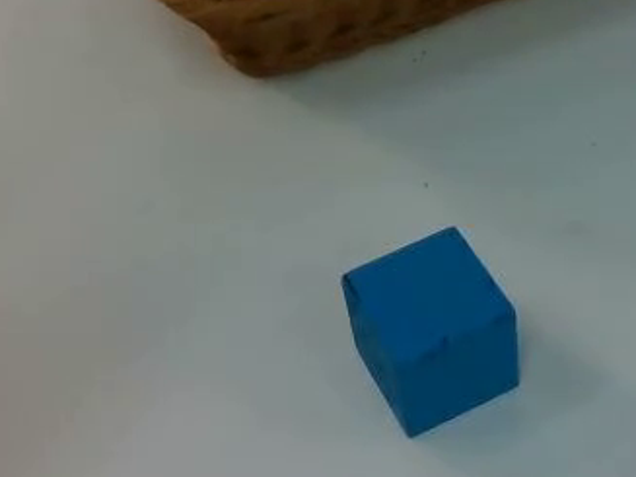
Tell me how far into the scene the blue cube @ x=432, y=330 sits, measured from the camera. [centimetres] I'd say 41.9 cm.
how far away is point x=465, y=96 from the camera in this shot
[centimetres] 57.1 cm or so.
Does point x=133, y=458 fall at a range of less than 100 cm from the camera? yep
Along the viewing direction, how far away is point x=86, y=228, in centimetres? Depth: 54.9 cm.
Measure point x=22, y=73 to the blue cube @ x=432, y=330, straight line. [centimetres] Straight line: 30.8 cm.
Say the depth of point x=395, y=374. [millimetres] Roughly 417 mm from the viewpoint.
